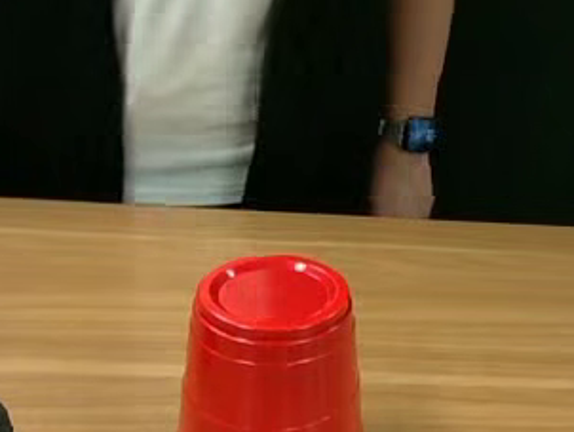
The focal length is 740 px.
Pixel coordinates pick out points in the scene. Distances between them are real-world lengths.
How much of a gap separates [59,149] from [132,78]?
9.6 centimetres

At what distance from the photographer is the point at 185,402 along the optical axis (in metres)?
0.307

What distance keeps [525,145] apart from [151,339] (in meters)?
0.563

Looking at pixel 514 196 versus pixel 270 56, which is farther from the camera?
pixel 514 196

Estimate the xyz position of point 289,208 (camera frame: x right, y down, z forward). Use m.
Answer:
(0.004, -0.008, 0.708)

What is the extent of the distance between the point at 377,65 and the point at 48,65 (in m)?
0.288

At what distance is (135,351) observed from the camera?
46.1 cm

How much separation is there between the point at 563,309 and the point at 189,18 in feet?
1.253

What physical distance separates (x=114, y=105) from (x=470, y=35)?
1.306 ft

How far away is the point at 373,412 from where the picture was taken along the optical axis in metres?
0.409

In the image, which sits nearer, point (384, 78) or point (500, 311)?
point (500, 311)

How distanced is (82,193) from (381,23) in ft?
1.032

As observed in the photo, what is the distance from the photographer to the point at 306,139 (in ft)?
2.225

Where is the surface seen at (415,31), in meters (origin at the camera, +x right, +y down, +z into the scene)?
(0.120, -0.173, 0.675)

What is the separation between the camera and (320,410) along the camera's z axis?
29.0 centimetres

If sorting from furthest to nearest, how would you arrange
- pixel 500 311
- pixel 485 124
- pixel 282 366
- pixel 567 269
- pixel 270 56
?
pixel 485 124, pixel 270 56, pixel 567 269, pixel 500 311, pixel 282 366

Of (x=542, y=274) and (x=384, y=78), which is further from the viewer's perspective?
(x=384, y=78)

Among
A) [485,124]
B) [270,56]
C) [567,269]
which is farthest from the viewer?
[485,124]

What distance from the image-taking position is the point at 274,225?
0.626 metres

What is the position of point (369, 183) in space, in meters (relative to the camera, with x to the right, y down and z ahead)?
(0.081, -0.032, 0.712)

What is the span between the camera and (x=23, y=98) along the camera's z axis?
668 mm

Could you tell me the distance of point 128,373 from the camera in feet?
1.445

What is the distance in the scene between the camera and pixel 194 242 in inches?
23.49
